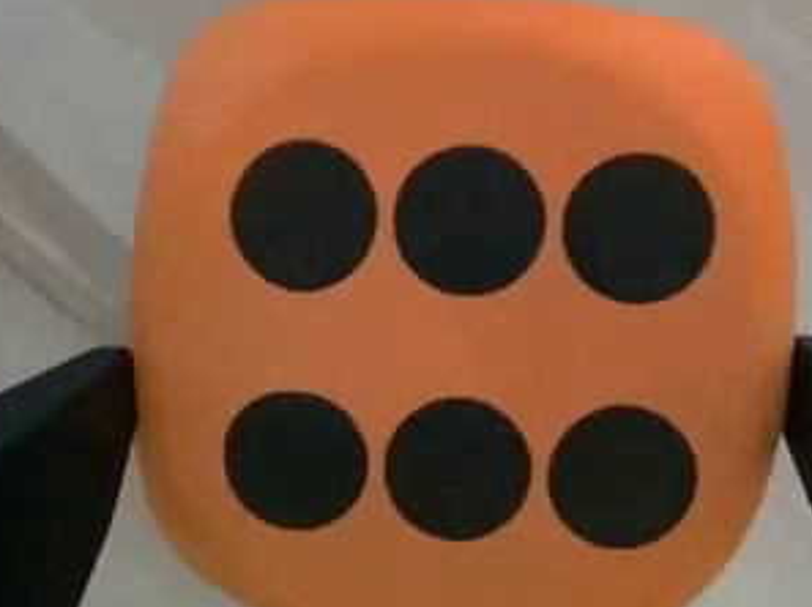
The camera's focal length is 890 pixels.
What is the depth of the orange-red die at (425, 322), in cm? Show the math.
Real size ≈ 7.7 cm
Endpoints: (132, 316), (790, 330)
Size in pixels = √((790 − 132)² + (330 − 316)²) = 658 px
Distance = focal length × real size ÷ size in pixels = 890 × 7.7 ÷ 658 = 10.4 cm
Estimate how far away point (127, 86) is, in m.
0.182
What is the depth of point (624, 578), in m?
0.103
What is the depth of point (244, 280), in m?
0.103
